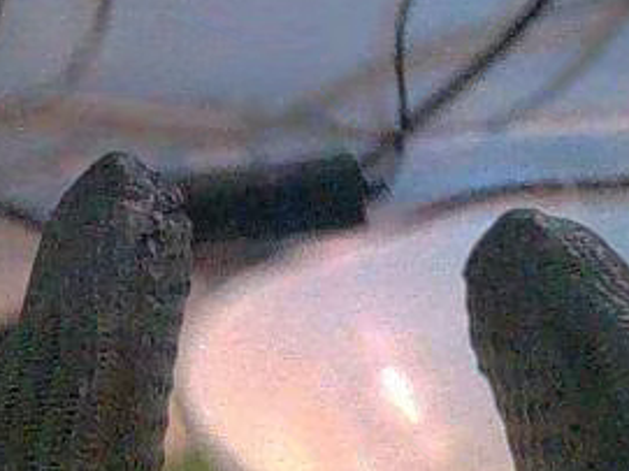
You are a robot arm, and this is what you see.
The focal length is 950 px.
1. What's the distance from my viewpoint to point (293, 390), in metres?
approximately 0.204m
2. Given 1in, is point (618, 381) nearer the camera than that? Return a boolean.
false
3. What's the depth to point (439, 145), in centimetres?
approximately 53.8cm
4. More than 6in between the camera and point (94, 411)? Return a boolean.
false
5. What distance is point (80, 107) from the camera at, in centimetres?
approximately 53.8cm
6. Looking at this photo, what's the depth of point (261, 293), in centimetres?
approximately 21.7cm
